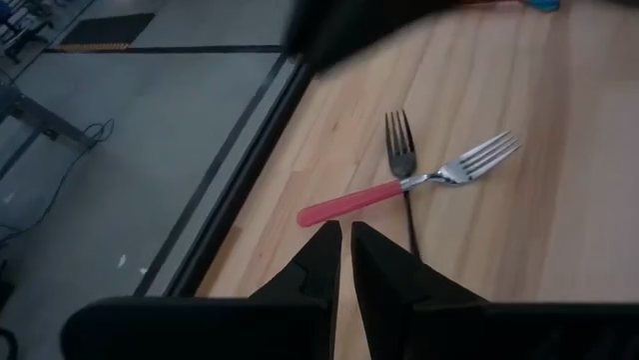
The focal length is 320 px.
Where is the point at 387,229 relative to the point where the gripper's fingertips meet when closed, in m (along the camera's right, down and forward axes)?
(0.047, 0.021, 0.170)

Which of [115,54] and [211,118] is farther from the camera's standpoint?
[115,54]

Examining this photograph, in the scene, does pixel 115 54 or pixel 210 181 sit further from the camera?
pixel 115 54

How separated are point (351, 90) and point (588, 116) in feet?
0.738

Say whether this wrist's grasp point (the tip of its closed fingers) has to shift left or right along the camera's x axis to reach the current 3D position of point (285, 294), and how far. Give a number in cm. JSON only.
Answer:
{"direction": "left", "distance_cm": 1.7}

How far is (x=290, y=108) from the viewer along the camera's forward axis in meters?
0.395

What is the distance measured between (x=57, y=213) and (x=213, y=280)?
2224mm

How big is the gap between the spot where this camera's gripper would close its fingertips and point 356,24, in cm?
7.9

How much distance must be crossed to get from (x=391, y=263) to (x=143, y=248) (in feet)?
5.760

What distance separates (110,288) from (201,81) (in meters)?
1.338

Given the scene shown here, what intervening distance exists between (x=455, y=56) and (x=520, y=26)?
0.071m

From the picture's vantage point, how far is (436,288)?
0.205 ft

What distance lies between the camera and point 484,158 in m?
0.280

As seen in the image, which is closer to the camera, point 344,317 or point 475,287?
point 475,287

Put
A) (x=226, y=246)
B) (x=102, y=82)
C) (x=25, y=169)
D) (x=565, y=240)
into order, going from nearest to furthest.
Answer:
1. (x=565, y=240)
2. (x=226, y=246)
3. (x=25, y=169)
4. (x=102, y=82)

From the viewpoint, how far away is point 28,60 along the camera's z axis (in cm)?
364.3

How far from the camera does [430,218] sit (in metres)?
0.271

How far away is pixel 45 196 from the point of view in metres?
2.089

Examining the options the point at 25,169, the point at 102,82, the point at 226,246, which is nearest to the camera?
the point at 226,246

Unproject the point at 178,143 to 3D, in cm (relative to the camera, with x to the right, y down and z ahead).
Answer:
(-83.9, -23.1, 188.4)

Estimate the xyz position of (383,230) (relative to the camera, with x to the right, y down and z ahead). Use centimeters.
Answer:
(5.4, 4.1, 28.1)

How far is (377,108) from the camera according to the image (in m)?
0.353

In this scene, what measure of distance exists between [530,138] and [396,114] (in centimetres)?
12.4

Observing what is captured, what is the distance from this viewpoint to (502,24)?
1.141 ft

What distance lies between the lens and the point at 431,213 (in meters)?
0.272

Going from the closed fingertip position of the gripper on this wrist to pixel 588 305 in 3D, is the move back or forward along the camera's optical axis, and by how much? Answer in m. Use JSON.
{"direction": "back", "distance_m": 0.073}

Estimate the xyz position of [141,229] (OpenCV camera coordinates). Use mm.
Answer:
(-915, 235, 1630)
